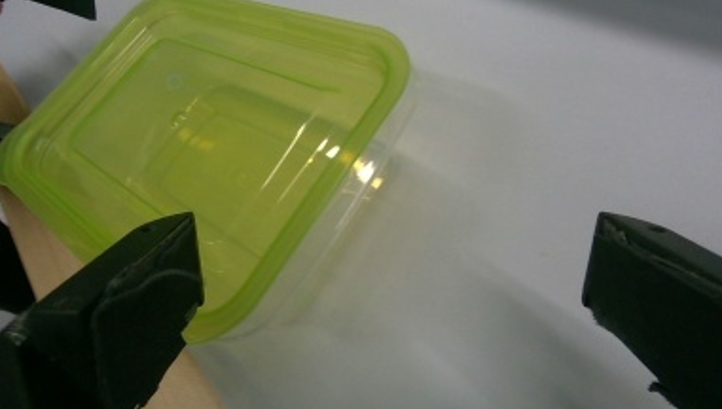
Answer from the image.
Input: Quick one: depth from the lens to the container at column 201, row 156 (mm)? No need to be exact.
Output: approximately 201 mm
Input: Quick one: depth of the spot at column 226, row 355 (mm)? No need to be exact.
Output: approximately 152 mm
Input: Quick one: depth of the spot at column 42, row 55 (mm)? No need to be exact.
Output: approximately 298 mm
